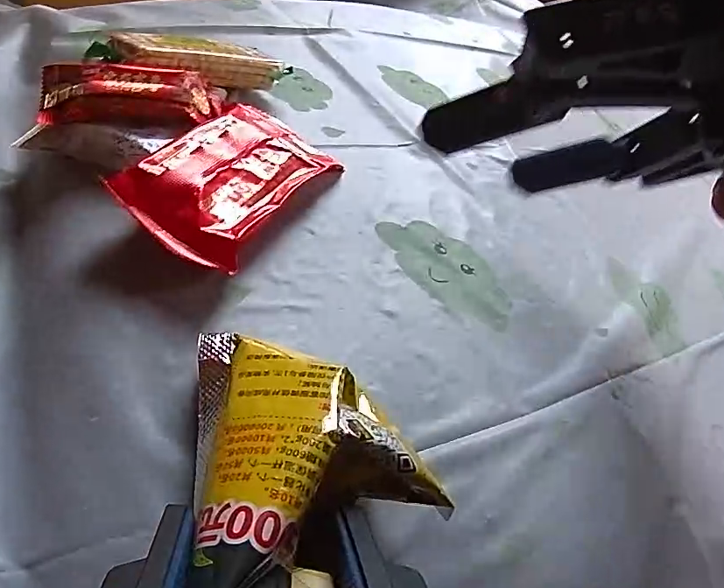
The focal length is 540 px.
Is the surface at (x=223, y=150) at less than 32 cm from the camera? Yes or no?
Yes

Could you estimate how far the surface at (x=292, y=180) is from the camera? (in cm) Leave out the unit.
22.2

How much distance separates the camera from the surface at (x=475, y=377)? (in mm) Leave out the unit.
189

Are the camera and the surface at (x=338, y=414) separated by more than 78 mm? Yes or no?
Yes

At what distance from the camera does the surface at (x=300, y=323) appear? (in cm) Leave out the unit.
18.4

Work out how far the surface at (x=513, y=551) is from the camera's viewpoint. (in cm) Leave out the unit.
14.6

